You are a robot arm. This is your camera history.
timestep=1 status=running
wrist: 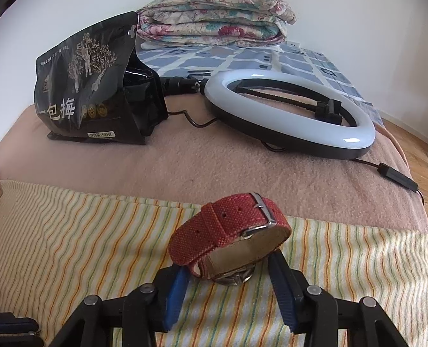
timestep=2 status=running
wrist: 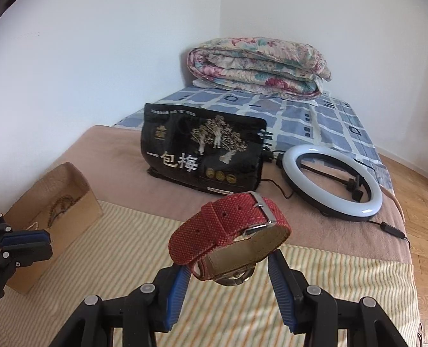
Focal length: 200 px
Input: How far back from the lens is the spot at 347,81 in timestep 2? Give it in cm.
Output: 105.6
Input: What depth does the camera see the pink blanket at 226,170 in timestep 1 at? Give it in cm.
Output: 17.6
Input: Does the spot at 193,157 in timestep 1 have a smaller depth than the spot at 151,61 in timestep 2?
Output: yes
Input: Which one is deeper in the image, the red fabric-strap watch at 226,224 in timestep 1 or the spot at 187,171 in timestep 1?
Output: spot at 187,171 in timestep 1
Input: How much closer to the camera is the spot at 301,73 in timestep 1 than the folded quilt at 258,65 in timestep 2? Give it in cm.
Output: 38.8
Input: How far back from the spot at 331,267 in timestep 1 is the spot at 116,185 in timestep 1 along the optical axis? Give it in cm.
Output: 6.5
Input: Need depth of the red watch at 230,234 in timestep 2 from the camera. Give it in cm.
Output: 7.4
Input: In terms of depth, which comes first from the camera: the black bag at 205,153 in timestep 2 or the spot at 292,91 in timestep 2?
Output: black bag at 205,153 in timestep 2
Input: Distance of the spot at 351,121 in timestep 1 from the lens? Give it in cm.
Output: 23.5
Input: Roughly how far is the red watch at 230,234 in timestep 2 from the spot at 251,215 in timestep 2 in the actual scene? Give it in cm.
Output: 1.2
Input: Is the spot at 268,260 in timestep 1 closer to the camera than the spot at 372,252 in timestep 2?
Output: yes
